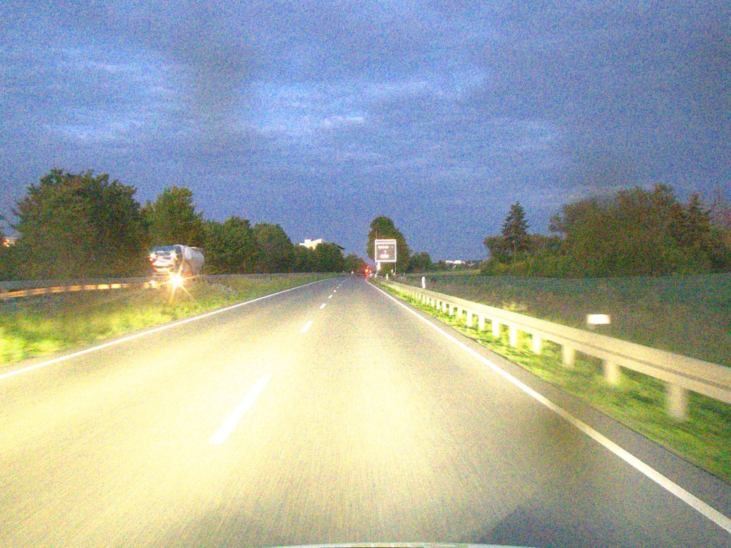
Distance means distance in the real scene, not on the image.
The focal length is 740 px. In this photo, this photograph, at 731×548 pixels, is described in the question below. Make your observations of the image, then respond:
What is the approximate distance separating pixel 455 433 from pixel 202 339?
10250 millimetres

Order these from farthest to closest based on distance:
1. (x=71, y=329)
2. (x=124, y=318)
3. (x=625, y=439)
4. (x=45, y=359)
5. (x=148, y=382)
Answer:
(x=124, y=318) > (x=71, y=329) > (x=45, y=359) > (x=148, y=382) > (x=625, y=439)

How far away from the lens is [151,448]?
21.0ft

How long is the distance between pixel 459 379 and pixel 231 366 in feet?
12.2

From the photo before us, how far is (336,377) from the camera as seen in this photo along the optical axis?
10902mm

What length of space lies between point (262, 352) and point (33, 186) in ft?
167

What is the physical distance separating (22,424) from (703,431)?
6637mm

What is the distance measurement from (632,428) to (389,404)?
8.89 feet

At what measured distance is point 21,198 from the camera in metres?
52.3

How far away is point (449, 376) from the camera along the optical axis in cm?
1100

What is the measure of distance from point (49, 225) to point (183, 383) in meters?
45.5

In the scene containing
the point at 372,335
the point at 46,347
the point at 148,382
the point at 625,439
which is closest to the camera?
the point at 625,439

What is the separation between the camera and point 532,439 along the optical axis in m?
6.80

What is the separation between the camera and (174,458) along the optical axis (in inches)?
242

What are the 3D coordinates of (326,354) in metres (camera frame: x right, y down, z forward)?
(-0.73, 1.43, 13.72)

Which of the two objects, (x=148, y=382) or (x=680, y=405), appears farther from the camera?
(x=148, y=382)

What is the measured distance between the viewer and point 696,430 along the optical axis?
7193 millimetres

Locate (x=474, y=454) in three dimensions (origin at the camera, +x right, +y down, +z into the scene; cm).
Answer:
(93, 146, 624)

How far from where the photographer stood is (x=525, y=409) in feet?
27.3

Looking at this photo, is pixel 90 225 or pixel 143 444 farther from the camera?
pixel 90 225

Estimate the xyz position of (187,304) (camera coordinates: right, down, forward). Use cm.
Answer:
(-663, 108, 2755)

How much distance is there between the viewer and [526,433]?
716 centimetres

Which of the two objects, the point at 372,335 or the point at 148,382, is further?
the point at 372,335
